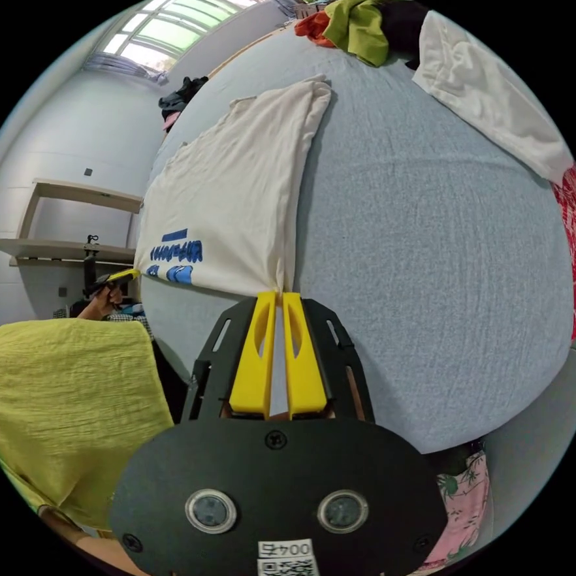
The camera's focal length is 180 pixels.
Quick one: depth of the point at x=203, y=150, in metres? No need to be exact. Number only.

0.29

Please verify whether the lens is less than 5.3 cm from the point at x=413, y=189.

No

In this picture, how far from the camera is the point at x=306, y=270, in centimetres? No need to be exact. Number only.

17

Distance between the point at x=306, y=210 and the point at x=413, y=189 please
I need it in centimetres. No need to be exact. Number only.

10

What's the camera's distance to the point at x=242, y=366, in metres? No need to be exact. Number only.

0.07

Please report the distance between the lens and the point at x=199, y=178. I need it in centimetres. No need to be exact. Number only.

29

